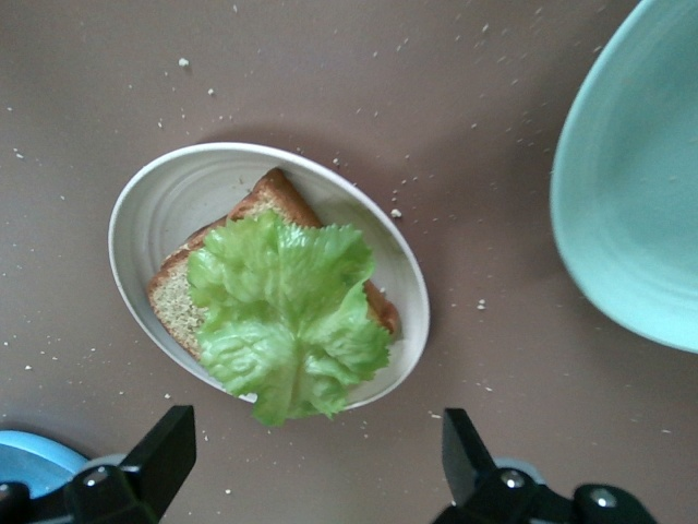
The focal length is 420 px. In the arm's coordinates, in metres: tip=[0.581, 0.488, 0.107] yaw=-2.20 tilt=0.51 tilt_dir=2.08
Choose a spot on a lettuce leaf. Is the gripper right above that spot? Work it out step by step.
Lettuce leaf: at (287, 335)
Where the gripper would land: (351, 334)
Error right in the image ≈ -0.030 m
Error up in the image ≈ -0.001 m
Image right, in the arm's axes = (cos(yaw), sin(yaw)) = (cos(-2.20), sin(-2.20)) = (-0.589, -0.808)
Image up, in the arm's axes = (-sin(yaw), cos(yaw)) = (0.808, -0.589)
Move = error right · image right + error up · image up = -0.030 · (-0.589, -0.808) + (-0.001) · (0.808, -0.589) = (0.017, 0.025) m
Target = tip + move = (0.581, 0.488) + (0.017, 0.025) = (0.598, 0.513) m
Distance to move = √(0.017² + 0.025²) = 0.030 m
Lined up (within 0.02 m)? 0.030 ≥ 0.02, so no
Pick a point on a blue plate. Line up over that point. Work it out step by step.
Blue plate: at (624, 186)
Where the gripper would land: (351, 334)
Error right in the image ≈ 0.116 m
Error up in the image ≈ 0.066 m
Image right, in the arm's axes = (cos(yaw), sin(yaw)) = (cos(-2.20), sin(-2.20)) = (-0.589, -0.808)
Image up, in the arm's axes = (-sin(yaw), cos(yaw)) = (0.808, -0.589)
Move = error right · image right + error up · image up = 0.116 · (-0.589, -0.808) + 0.066 · (0.808, -0.589) = (-0.015, -0.133) m
Target = tip + move = (0.581, 0.488) + (-0.015, -0.133) = (0.566, 0.355) m
Distance to move = √((-0.015)² + (-0.133)²) = 0.134 m
Lined up to begin with (within 0.02 m)? 0.134 ≥ 0.02, so no
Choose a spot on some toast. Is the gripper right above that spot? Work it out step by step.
Toast: at (180, 317)
Where the gripper would land: (351, 334)
Error right in the image ≈ -0.124 m
Error up in the image ≈ -0.041 m (as if seen from straight overhead; perspective puts the point's pixel above the landing spot)
Image right, in the arm's axes = (cos(yaw), sin(yaw)) = (cos(-2.20), sin(-2.20)) = (-0.589, -0.808)
Image up, in the arm's axes = (-sin(yaw), cos(yaw)) = (0.808, -0.589)
Move = error right · image right + error up · image up = -0.124 · (-0.589, -0.808) + (-0.041) · (0.808, -0.589) = (0.040, 0.124) m
Target = tip + move = (0.581, 0.488) + (0.040, 0.124) = (0.621, 0.612) m
Distance to move = √(0.040² + 0.124²) = 0.130 m
Lined up (within 0.02 m)? 0.130 ≥ 0.02, so no
